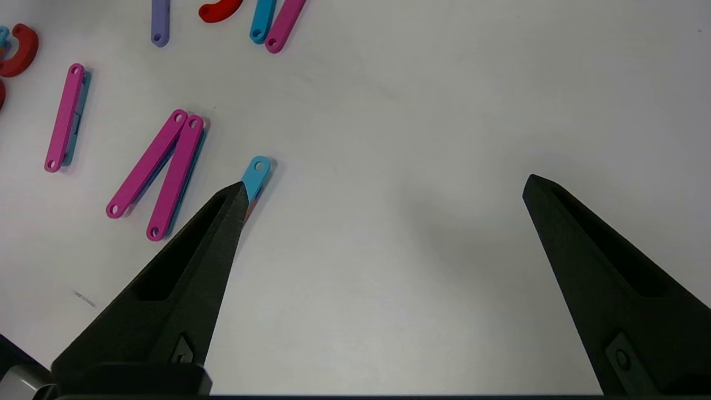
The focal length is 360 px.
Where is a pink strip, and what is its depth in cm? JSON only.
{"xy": [75, 75], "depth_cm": 40.8}
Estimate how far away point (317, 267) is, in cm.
31.1
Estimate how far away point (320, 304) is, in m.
0.304
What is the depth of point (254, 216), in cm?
33.6
